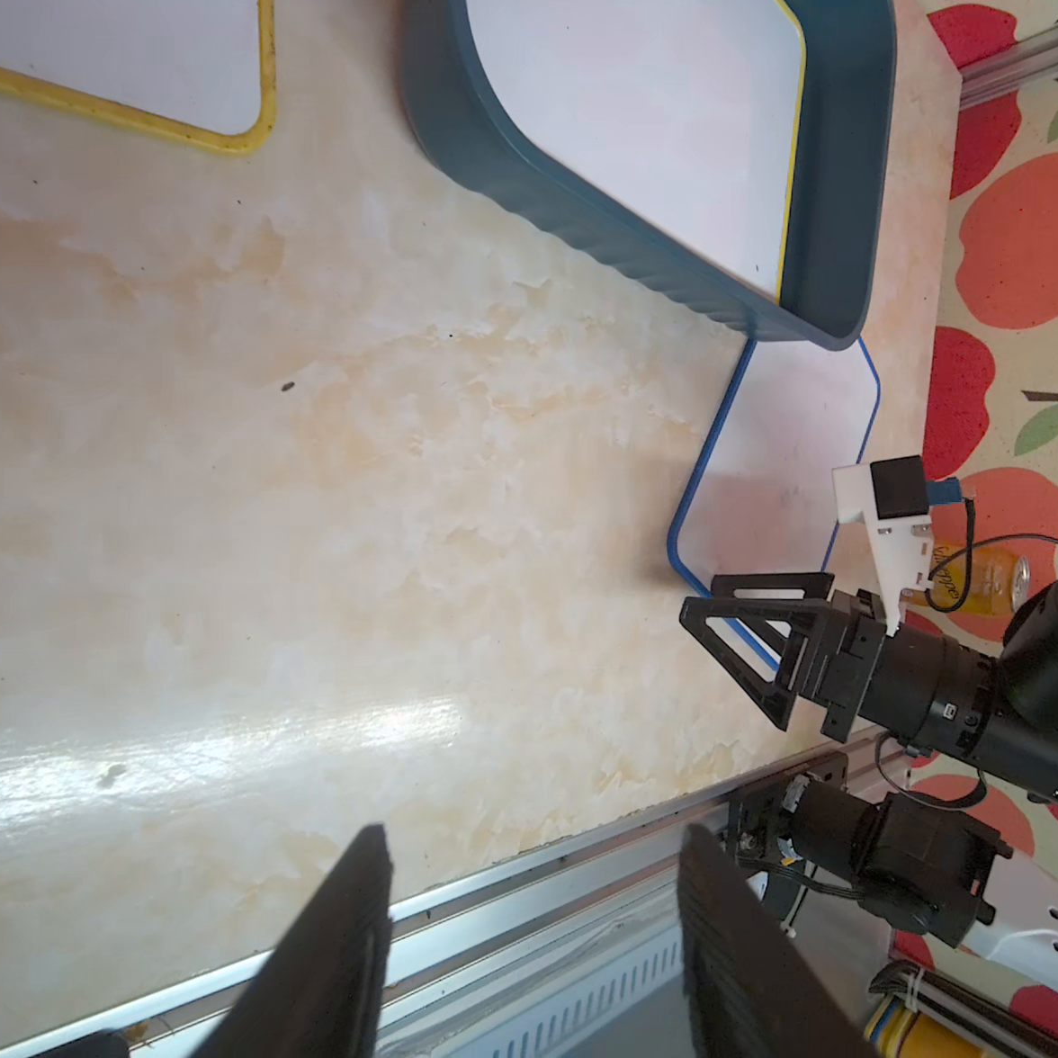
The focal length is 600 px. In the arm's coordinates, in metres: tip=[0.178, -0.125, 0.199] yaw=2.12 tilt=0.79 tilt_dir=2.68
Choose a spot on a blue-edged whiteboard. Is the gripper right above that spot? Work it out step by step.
Blue-edged whiteboard: pixel (780, 463)
Where the gripper would land: (231, 614)
Error right in the picture ≈ 0.405 m
Error up in the picture ≈ 0.050 m
Picture right, in the arm's axes = (cos(yaw), sin(yaw)) = (cos(2.12), sin(2.12)) = (-0.522, 0.853)
Picture up, in the arm's axes = (-sin(yaw), cos(yaw)) = (-0.853, -0.522)
Move = error right * picture right + error up * picture up = 0.405 * (-0.522, 0.853) + 0.050 * (-0.853, -0.522) = (-0.254, 0.319) m
Goal = tip + move = (0.178, -0.125) + (-0.254, 0.319) = (-0.076, 0.194) m
Length of the move = sqrt((-0.254)^2 + 0.319^2) = 0.408 m
Lined up (within 0.02 m)? 0.408 >= 0.02, so no
